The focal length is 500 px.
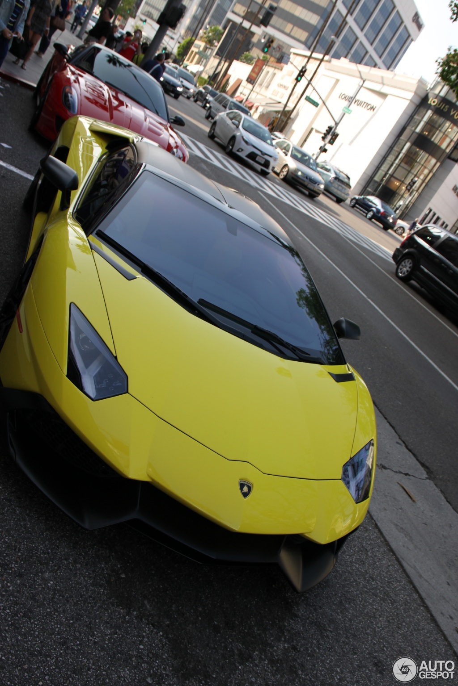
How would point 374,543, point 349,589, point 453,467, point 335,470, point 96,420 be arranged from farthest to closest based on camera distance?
point 453,467, point 374,543, point 349,589, point 335,470, point 96,420

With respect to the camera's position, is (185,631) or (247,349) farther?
(247,349)

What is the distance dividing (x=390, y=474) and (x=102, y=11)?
546 inches

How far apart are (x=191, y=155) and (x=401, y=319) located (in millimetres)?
7643

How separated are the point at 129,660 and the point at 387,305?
30.3 feet

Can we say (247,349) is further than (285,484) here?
Yes

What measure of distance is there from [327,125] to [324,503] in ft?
203

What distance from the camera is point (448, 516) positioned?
394cm

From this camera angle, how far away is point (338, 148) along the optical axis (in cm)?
5400

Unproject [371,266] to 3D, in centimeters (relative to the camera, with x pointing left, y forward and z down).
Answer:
(-392, 1360, -210)

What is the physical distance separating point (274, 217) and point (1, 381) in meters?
11.0

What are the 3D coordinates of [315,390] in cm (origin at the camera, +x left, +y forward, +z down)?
(-44, 255, 24)

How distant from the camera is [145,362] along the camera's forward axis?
2.09 meters

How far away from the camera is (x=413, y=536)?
347cm

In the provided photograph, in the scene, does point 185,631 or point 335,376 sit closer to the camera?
point 185,631

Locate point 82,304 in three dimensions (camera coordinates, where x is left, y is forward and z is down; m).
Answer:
(0.65, 2.18, -0.17)

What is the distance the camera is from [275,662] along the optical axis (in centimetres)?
207

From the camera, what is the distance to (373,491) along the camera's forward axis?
3.72 meters

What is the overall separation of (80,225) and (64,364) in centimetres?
107

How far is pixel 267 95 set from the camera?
2943 inches

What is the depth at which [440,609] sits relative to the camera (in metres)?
2.93

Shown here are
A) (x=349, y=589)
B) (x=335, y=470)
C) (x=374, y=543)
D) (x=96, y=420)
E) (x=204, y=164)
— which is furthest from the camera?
(x=204, y=164)

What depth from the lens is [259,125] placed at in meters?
19.0
